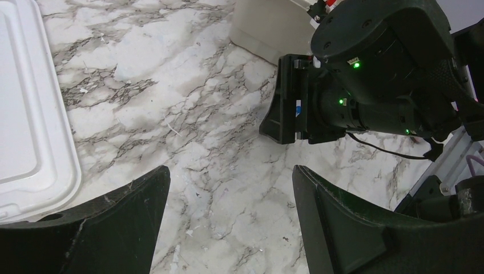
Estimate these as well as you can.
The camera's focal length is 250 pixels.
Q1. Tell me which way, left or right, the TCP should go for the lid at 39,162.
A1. I'm going with left.

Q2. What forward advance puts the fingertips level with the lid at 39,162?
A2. That'd be 67 millimeters.

